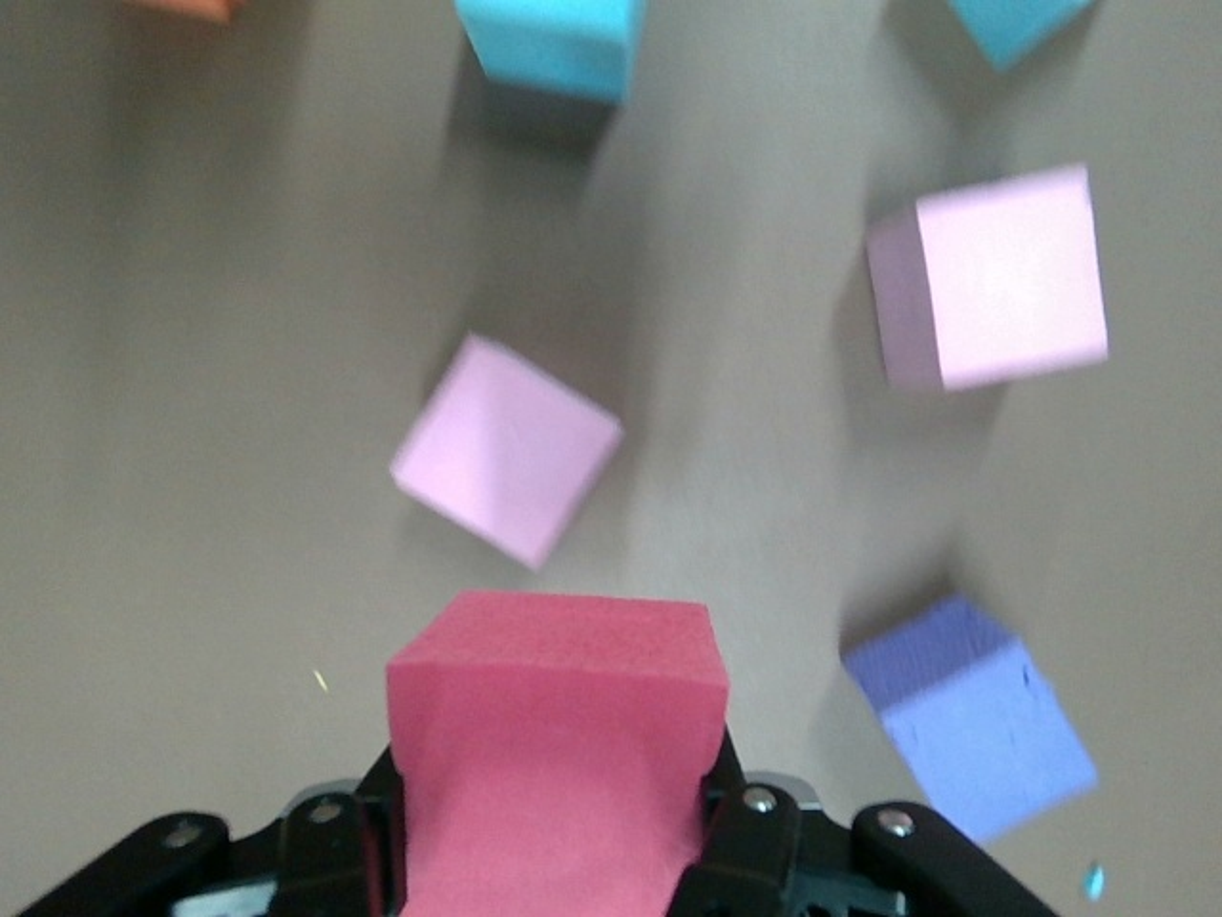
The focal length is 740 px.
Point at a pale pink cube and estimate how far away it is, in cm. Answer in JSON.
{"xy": [506, 449], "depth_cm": 26.8}
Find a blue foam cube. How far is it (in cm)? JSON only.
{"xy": [965, 705], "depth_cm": 27.5}
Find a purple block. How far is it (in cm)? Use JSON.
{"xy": [986, 268], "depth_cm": 25.8}
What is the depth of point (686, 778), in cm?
12.3
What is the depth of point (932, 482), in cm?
32.5
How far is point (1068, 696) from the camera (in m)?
0.333
